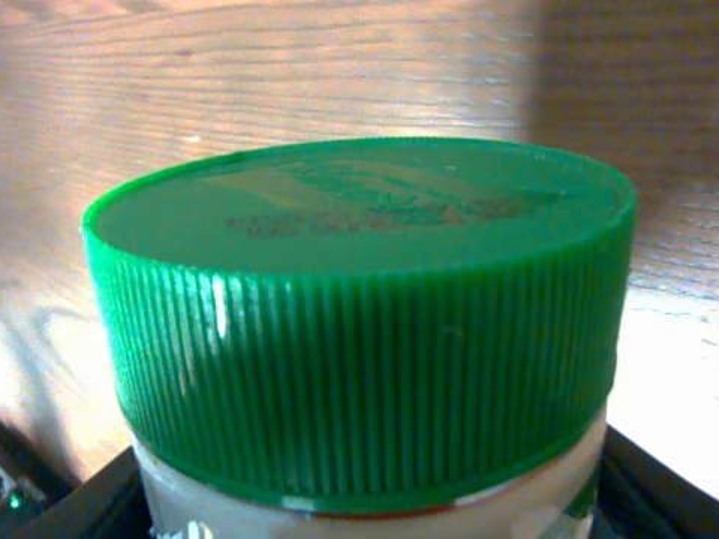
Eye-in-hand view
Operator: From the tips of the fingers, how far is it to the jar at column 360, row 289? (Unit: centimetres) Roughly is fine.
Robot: Distance is 5 centimetres.
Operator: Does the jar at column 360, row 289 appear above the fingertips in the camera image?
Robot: Yes.
